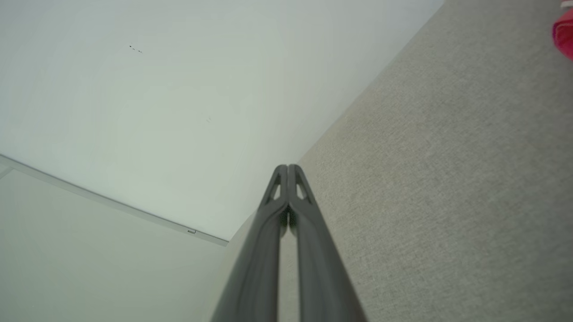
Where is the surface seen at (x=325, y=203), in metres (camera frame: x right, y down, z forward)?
(0.060, 0.066, 0.324)

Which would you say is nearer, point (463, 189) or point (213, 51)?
point (463, 189)

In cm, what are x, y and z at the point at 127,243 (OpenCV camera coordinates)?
(-74.0, 39.7, 100.7)

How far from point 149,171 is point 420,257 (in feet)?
3.199

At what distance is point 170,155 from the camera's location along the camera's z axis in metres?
0.822

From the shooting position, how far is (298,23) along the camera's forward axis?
52.6 centimetres

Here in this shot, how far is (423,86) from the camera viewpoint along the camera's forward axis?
0.862 feet

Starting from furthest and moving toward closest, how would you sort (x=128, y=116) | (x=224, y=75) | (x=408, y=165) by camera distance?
(x=128, y=116), (x=224, y=75), (x=408, y=165)

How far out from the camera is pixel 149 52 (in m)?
0.596

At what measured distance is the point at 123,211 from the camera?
104.6 centimetres

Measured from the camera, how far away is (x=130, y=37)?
1.884 feet

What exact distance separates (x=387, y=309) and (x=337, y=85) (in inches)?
21.51

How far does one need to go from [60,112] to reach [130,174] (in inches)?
12.55

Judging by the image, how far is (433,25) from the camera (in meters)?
0.312

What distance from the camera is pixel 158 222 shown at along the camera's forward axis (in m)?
1.097

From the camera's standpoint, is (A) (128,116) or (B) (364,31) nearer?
(B) (364,31)

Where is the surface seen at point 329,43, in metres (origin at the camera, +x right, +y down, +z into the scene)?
(0.112, -0.292, 0.547)

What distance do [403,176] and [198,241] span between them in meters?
1.144

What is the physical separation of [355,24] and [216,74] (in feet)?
1.265

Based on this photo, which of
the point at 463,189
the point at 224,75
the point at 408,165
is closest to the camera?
the point at 463,189

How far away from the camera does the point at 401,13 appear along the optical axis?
0.493 m

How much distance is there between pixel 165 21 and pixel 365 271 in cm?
68.8

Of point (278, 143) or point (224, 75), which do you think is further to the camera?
point (278, 143)
